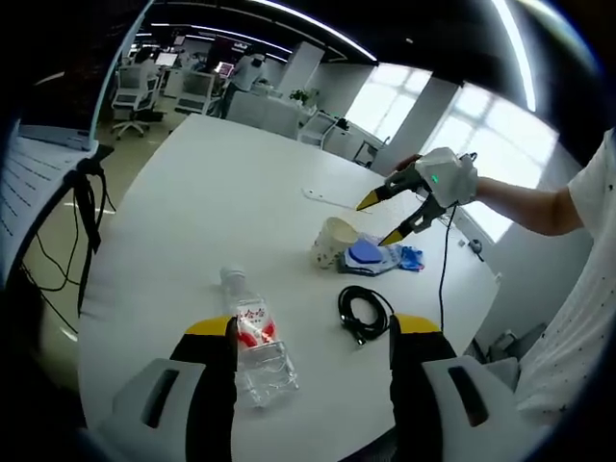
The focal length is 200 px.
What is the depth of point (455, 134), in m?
2.150
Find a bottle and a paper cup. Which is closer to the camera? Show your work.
Bottle: pixel (266, 374), depth ≈ 16.5 cm
Paper cup: pixel (334, 244), depth ≈ 33.7 cm
Compare the depths: 16.5 < 33.7
Answer: bottle
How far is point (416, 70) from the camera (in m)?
2.601
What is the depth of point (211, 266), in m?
0.269
